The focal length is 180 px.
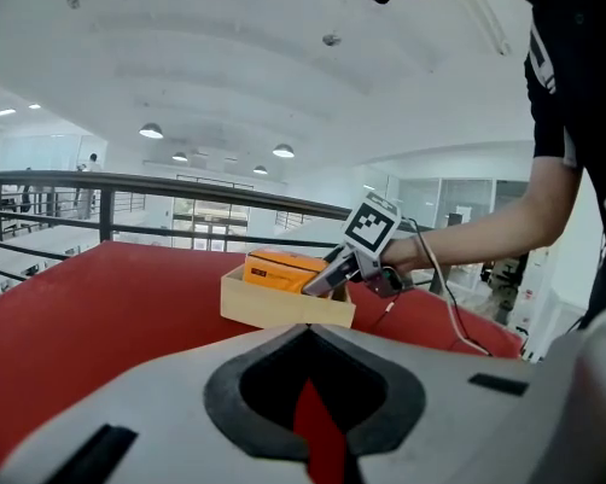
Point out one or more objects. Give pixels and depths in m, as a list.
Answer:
- packet [280,272]: 0.315 m

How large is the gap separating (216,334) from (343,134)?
4658mm

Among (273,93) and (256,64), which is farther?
(273,93)

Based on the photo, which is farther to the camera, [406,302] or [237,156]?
[237,156]

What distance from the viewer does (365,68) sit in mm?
2319

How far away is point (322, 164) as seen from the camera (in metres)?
4.691

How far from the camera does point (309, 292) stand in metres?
0.298

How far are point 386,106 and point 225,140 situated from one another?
15.839 feet

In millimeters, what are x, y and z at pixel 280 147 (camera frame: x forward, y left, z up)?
(3993, 538, 2242)

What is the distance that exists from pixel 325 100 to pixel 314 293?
4.498 metres

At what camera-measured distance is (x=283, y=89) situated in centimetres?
316.5

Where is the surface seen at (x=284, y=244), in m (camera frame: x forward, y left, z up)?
(1.051, 0.108, -0.014)

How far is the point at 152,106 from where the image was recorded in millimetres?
3370

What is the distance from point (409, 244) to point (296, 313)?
0.693 ft

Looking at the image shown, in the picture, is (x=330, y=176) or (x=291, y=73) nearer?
(x=291, y=73)

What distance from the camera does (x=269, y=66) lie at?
8.332ft

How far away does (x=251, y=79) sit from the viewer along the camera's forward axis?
2.860m

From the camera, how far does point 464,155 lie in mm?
2809
